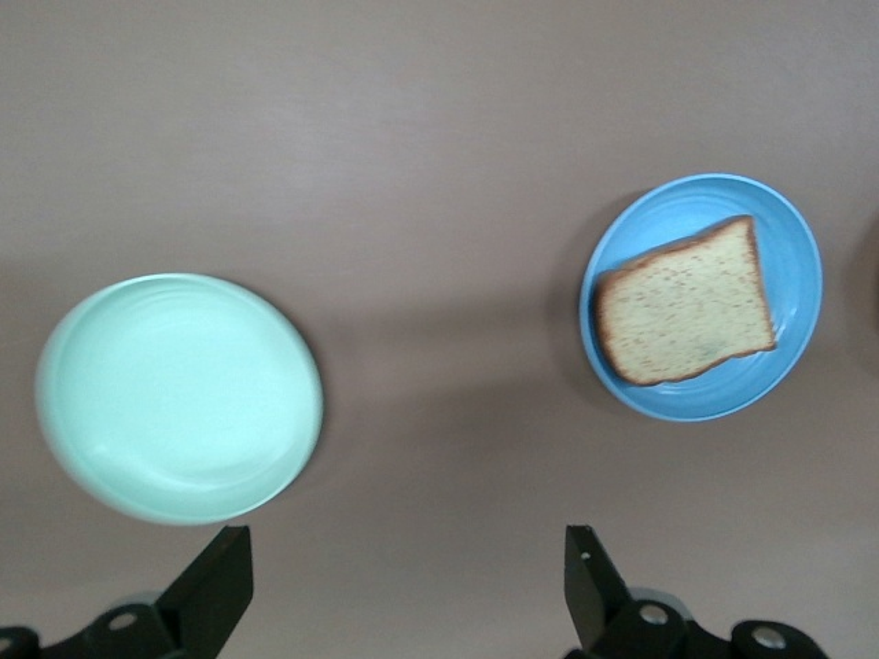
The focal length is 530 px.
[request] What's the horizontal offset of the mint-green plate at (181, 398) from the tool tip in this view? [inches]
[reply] 7.7 inches left
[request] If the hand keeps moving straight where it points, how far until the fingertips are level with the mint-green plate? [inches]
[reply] 9.9 inches
